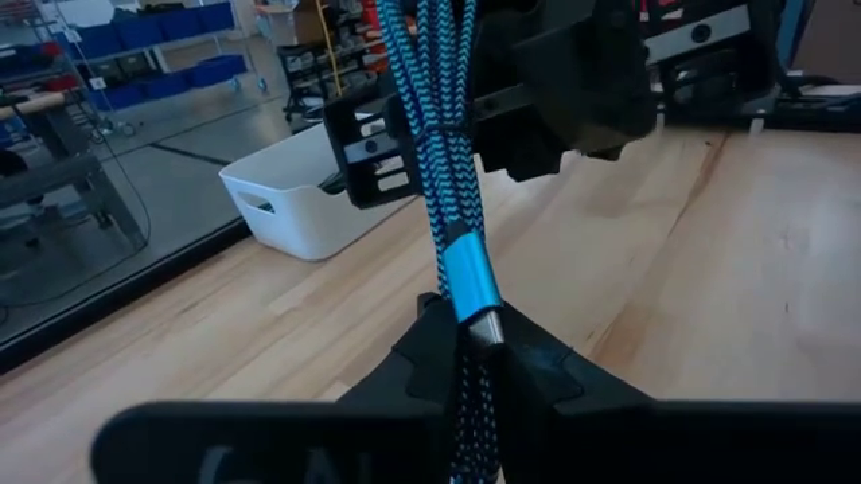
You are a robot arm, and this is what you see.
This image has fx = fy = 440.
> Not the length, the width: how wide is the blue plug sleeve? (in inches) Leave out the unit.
0.4
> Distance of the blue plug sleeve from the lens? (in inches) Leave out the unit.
3.9
